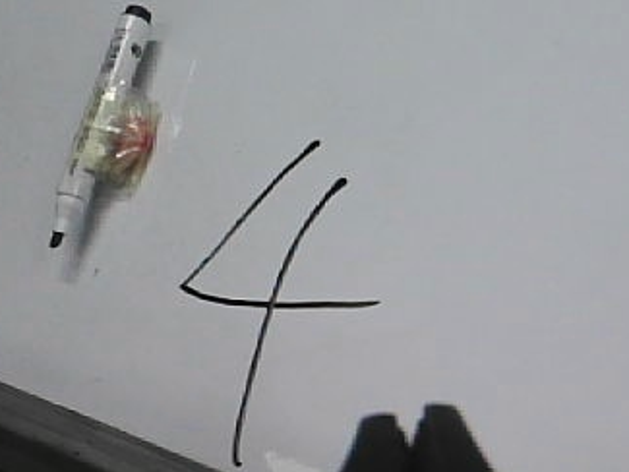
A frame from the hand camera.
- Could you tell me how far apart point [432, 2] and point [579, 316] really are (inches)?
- Around 6.6 in.
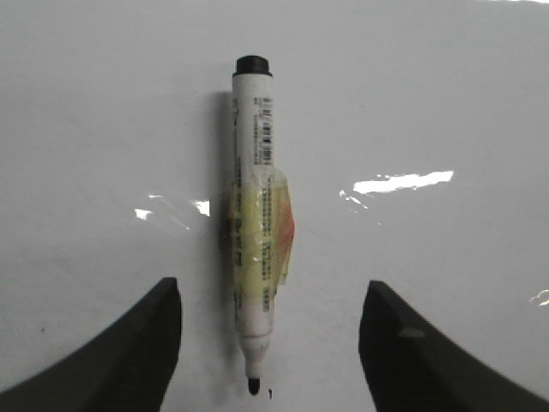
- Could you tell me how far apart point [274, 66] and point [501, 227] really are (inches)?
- Around 5.9 in.
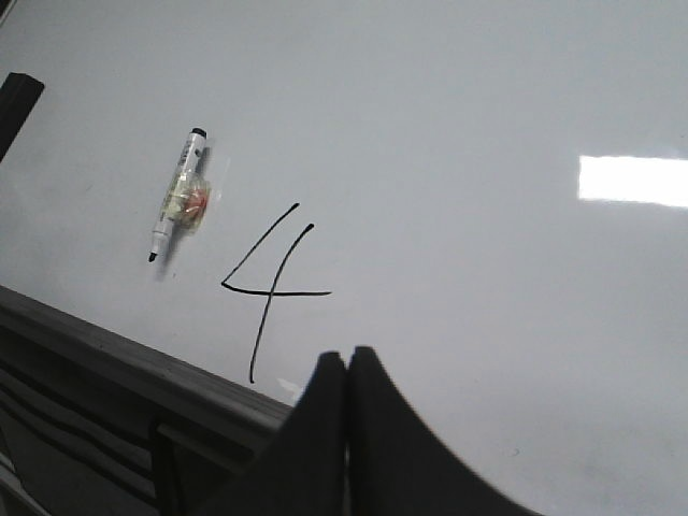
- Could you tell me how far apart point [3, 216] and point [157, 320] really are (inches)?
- Around 13.0 in.
